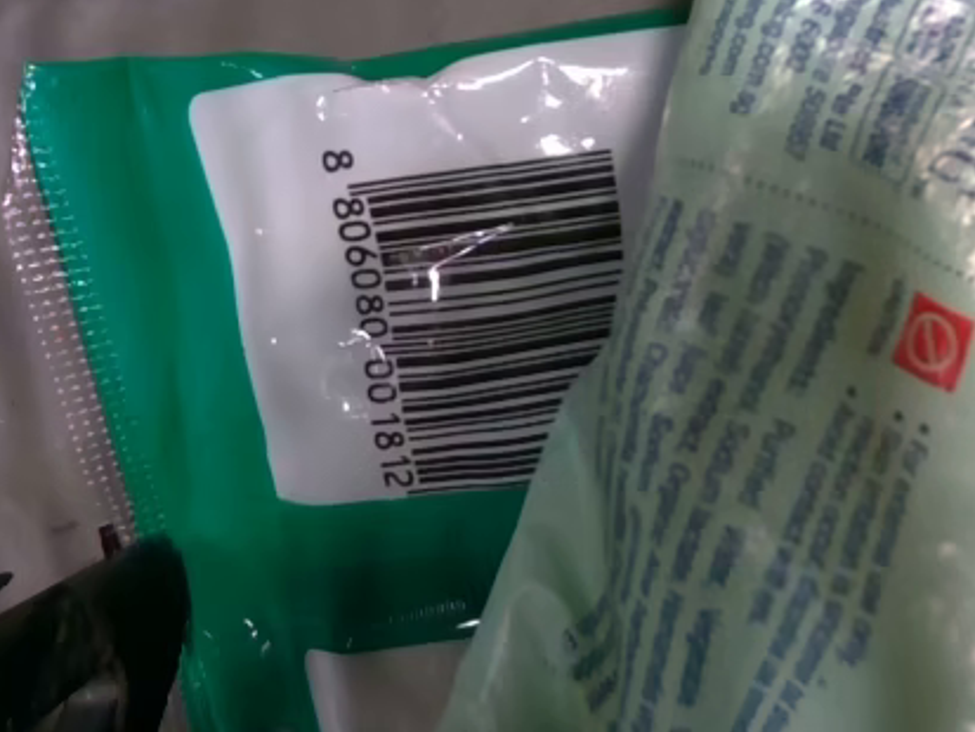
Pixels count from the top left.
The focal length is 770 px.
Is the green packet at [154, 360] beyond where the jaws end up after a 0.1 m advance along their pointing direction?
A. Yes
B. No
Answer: B.
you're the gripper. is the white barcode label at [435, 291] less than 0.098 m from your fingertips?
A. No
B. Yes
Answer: B.
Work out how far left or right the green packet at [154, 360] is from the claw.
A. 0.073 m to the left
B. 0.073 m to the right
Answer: A.
